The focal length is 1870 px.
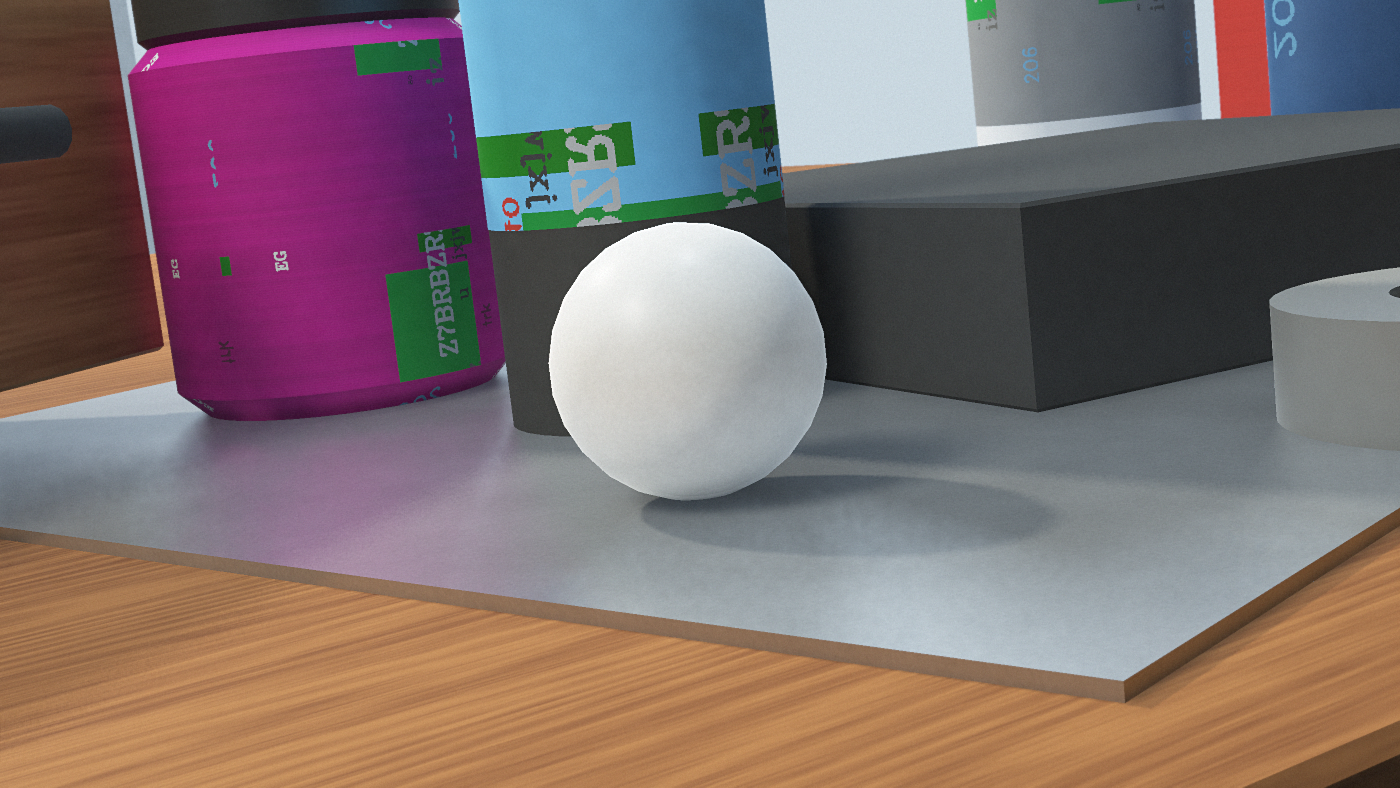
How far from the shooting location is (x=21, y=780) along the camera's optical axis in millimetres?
201

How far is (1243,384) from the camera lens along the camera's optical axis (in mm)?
335

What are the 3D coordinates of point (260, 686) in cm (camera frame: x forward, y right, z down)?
(22.6, -5.3, 3.5)

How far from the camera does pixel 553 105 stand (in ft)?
1.138

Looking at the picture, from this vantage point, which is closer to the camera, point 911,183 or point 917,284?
point 917,284

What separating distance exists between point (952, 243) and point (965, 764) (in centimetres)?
18.0

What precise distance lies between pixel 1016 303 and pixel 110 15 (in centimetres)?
24.0

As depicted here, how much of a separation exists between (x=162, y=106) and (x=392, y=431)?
9.3cm

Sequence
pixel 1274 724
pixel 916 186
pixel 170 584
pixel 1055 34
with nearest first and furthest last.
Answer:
pixel 1274 724 < pixel 170 584 < pixel 916 186 < pixel 1055 34

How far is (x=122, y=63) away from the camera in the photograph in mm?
5404

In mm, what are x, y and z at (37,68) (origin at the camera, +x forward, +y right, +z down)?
(422, -150, -73)

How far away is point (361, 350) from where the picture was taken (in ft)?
1.356

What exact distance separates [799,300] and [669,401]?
0.027 meters

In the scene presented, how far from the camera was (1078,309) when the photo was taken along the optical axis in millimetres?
332

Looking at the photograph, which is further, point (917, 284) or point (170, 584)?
point (917, 284)

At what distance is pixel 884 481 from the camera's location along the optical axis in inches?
11.39

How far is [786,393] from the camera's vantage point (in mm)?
275
